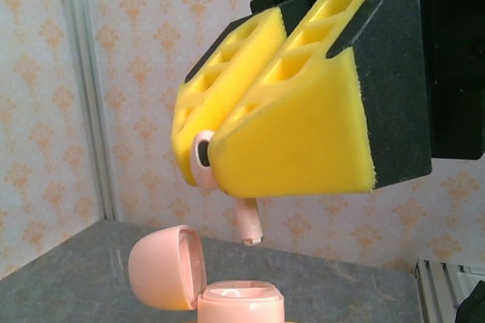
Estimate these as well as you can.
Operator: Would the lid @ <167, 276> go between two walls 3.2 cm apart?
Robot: yep
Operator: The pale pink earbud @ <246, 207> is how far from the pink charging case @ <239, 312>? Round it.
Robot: 3 cm
